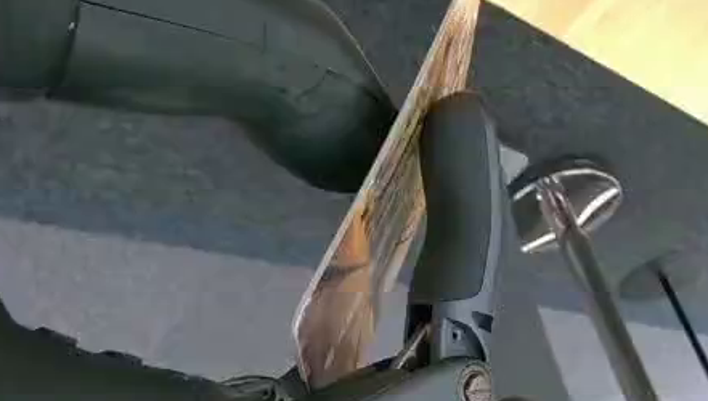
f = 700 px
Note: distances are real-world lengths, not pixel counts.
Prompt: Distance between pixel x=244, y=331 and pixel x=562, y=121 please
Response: roughly 1.00 meters

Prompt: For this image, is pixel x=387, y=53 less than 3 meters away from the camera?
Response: yes

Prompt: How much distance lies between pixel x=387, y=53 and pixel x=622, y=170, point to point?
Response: roughly 0.75 meters

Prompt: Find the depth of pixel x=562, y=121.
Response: roughly 1.49 meters

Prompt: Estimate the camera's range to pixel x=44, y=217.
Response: roughly 1.42 meters

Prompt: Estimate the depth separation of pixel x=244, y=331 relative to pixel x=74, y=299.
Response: roughly 0.25 meters

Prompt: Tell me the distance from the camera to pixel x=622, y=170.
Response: roughly 1.66 meters

